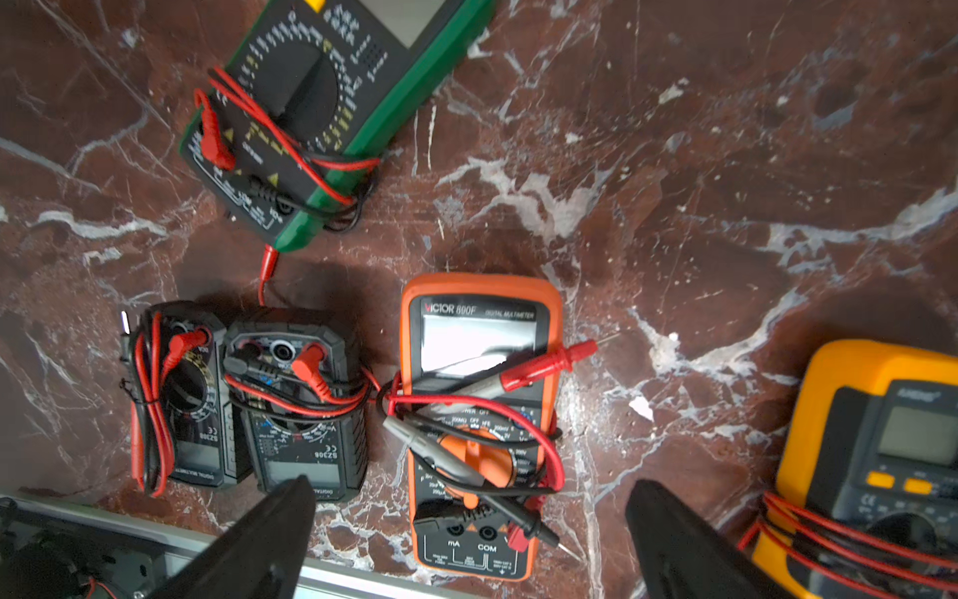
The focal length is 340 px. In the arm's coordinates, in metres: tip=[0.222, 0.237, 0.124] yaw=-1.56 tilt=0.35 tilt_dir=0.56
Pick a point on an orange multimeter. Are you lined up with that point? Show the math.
Orange multimeter: at (480, 323)
Where the gripper would land: (491, 406)
Error right in the picture ~ -0.009 m
Error up in the picture ~ 0.028 m
Picture right, in the arm's axes = (cos(yaw), sin(yaw)) = (cos(-1.56), sin(-1.56)) = (0.011, -1.000)
Picture up, in the arm's axes = (-sin(yaw), cos(yaw)) = (1.000, 0.011)
Move = error right * picture right + error up * picture up = -0.009 * (0.011, -1.000) + 0.028 * (1.000, 0.011) = (0.028, 0.009) m
Goal = tip + move = (0.222, 0.237) + (0.028, 0.009) = (0.250, 0.246) m
Distance to move = sqrt(0.028**2 + 0.009**2) = 0.029 m
Lined up (within 0.02 m)? 0.029 >= 0.02, so no
